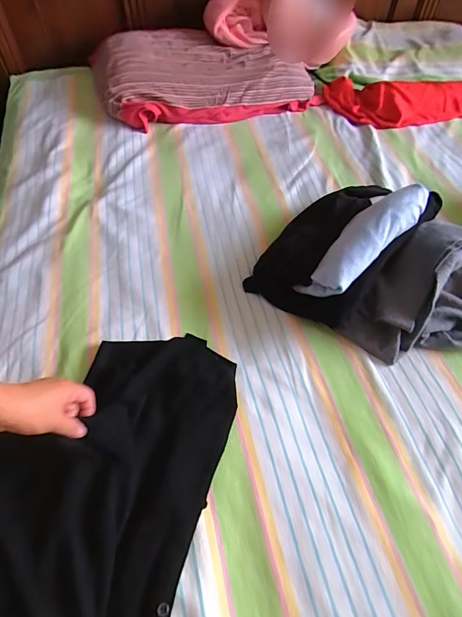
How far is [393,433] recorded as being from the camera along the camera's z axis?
536 millimetres

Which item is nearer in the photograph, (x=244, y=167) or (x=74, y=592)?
(x=74, y=592)

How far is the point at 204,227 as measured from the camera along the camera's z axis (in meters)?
0.790

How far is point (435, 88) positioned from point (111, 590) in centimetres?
131.4

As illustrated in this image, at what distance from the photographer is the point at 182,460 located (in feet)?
1.615

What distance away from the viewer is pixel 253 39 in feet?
3.580

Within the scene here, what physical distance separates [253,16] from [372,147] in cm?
53.8

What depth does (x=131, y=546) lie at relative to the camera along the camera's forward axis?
0.437 metres

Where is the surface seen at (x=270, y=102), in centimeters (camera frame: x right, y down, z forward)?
(10.6, -56.0, 101.5)

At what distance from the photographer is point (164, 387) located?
1.771 feet

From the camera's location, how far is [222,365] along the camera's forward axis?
22.67 inches

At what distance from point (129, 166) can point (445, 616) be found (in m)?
0.940

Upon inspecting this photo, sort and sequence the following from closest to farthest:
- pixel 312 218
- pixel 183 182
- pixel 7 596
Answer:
1. pixel 7 596
2. pixel 312 218
3. pixel 183 182

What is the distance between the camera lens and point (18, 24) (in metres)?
1.047

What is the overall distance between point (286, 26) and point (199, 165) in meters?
0.548

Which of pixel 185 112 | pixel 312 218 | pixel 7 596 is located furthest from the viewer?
pixel 185 112

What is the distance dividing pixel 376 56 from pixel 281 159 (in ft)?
1.786

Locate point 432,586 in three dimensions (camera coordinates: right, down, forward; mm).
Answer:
(228, 314, 422)

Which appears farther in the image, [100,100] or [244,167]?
[100,100]

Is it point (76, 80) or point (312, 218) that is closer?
point (312, 218)

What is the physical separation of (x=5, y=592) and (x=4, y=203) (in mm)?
705

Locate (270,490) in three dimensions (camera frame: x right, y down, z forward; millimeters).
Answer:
(52, 237, 486)

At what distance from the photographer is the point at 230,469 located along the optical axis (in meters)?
0.499
